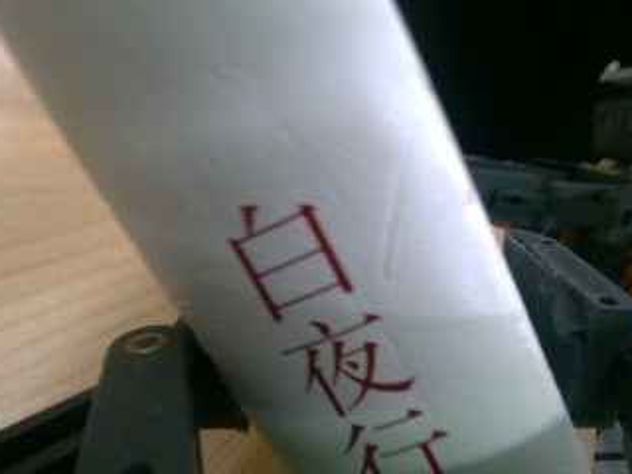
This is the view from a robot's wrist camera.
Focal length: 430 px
Q: Tell me how far into the scene point (565, 261) sits, measured from the camera. Report lengths in millimetres.
A: 82 mm
Q: From where this photo was taken, how far away is point (176, 42), in millimetres?
A: 49 mm
Q: How far would I have to move to get from point (157, 168) to point (137, 372) in a straight line, in millimetres?
A: 29 mm
Q: Point (137, 372) — depth, in millimetres?
A: 62 mm
Q: What depth would a depth sensor at the camera report for point (157, 168), in millimetres?
A: 55 mm
Q: So how far away from us is point (372, 395) in this picture, in millimetres?
A: 61 mm
Q: Point (553, 251) is how far from the camera, in millimetres?
A: 87 mm
Q: Please tell me the depth of point (93, 202) as seen from the camera. Report lengths in millimetres.
A: 196 mm
